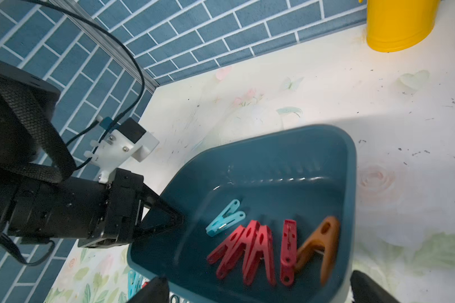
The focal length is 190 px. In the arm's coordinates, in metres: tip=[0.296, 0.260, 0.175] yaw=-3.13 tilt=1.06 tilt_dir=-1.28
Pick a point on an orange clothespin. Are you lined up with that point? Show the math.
Orange clothespin: at (321, 246)
Where the gripper would land if it went straight down: (302, 287)
Error right in the image ≈ 0.022 m
Error up in the image ≈ 0.031 m
Image right, in the arm's axes = (cos(yaw), sin(yaw)) = (cos(-3.13), sin(-3.13)) = (-1.000, -0.012)
Image up, in the arm's axes = (-sin(yaw), cos(yaw)) = (0.012, -1.000)
Move = error right × image right + error up × image up = 0.022 × (-1.000, -0.012) + 0.031 × (0.012, -1.000) = (-0.022, -0.031) m
Goal = tip + move = (0.296, 0.260) + (-0.022, -0.031) = (0.274, 0.229) m
Distance to move = √((-0.022)² + (-0.031)²) = 0.038 m
Lined up (within 0.02 m)? 0.038 ≥ 0.02, so no
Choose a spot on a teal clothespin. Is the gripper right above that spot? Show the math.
Teal clothespin: at (226, 218)
Where the gripper would land if it went straight down: (302, 287)
Error right in the image ≈ -0.101 m
Error up in the image ≈ 0.078 m
Image right, in the arm's axes = (cos(yaw), sin(yaw)) = (cos(-3.13), sin(-3.13)) = (-1.000, -0.012)
Image up, in the arm's axes = (-sin(yaw), cos(yaw)) = (0.012, -1.000)
Move = error right × image right + error up × image up = -0.101 × (-1.000, -0.012) + 0.078 × (0.012, -1.000) = (0.102, -0.077) m
Goal = tip + move = (0.296, 0.260) + (0.102, -0.077) = (0.398, 0.183) m
Distance to move = √(0.102² + (-0.077)²) = 0.128 m
Lined up (within 0.02 m)? 0.128 ≥ 0.02, so no
